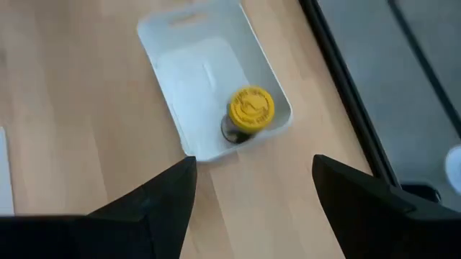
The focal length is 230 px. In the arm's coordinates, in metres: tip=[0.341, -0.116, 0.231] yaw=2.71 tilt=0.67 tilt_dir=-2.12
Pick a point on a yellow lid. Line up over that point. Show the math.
Yellow lid: pixel (252, 111)
Where the gripper would land: (221, 192)
Gap right in the image ~ 0.025 m
Gap up in the image ~ 0.078 m
Image right, in the arm's axes = (cos(yaw), sin(yaw)) = (cos(2.71), sin(2.71)) = (-0.908, 0.418)
Image up, in the arm's axes = (-sin(yaw), cos(yaw)) = (-0.418, -0.908)
Move = gap right * image right + gap up * image up = 0.025 * (-0.908, 0.418) + 0.078 * (-0.418, -0.908) = (-0.055, -0.060) m
Goal = tip + move = (0.341, -0.116) + (-0.055, -0.060) = (0.286, -0.176) m
Distance to move = sqrt((-0.055)**2 + (-0.060)**2) = 0.081 m
Lined up already (within 0.02 m)? 0.081 >= 0.02, so no
